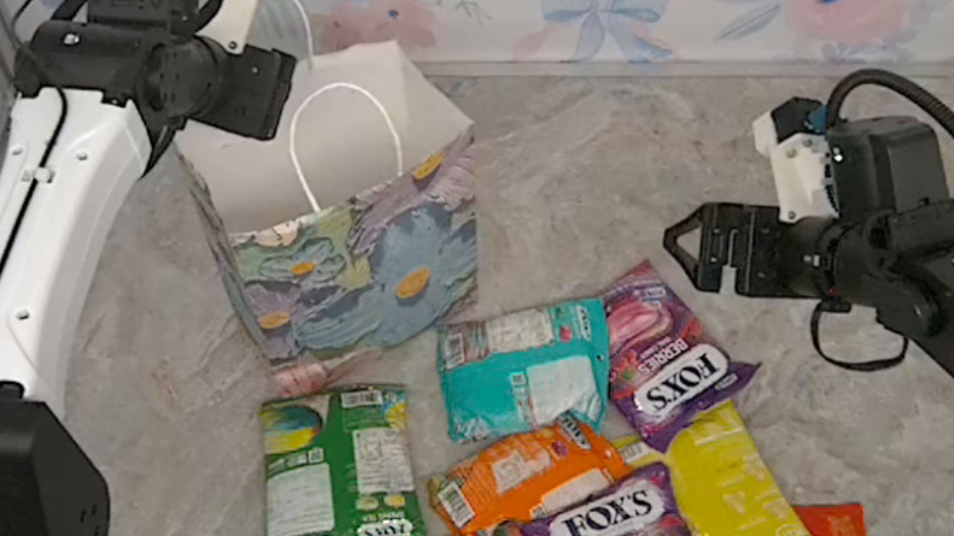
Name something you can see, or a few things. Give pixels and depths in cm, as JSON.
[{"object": "teal snack packet", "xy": [521, 372], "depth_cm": 94.6}, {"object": "purple Fox's candy bag", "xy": [667, 370], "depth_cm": 95.7}, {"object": "green snack packet", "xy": [340, 475], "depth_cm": 88.6}]
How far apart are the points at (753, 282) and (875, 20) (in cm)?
59.5
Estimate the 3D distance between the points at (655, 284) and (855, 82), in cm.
36.8
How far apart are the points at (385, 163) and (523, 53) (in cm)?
51.7
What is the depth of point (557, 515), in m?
0.854
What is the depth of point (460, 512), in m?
0.879
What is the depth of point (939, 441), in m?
0.945
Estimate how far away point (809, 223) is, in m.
0.755
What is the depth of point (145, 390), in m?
0.976
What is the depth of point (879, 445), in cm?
94.6
